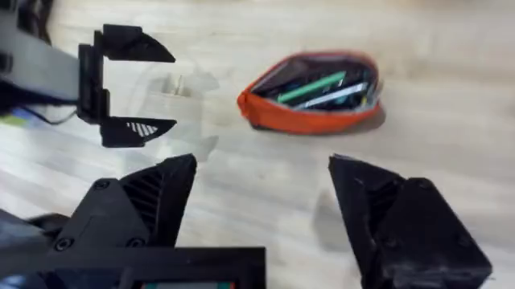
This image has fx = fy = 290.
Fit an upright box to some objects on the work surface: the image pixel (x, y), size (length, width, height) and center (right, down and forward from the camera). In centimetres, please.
1. orange pencil case: [332, 91], [19.9, 10.8, 9.8], [8.1, -6.9, 46.1] cm

